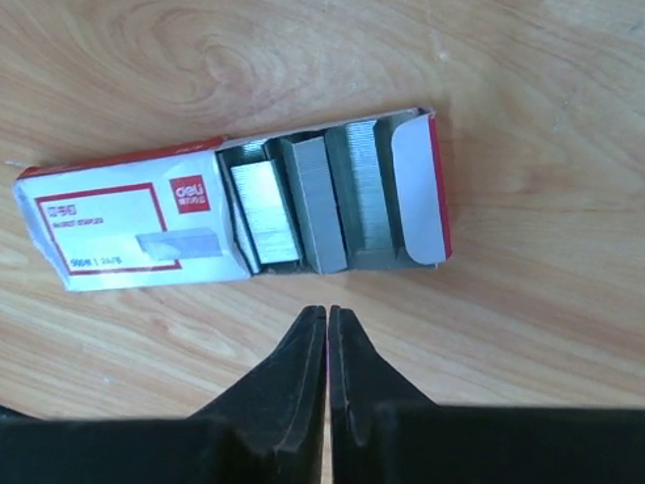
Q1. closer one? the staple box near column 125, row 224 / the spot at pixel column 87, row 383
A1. the staple box near column 125, row 224

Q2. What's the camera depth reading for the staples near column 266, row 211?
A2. ~150 mm

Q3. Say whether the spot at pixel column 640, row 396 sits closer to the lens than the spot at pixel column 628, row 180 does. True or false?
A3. false

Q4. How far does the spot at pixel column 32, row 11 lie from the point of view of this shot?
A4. ~154 mm

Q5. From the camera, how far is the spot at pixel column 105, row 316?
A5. ~198 mm

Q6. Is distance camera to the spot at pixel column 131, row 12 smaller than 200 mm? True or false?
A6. true

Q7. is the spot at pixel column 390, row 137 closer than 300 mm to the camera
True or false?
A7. true

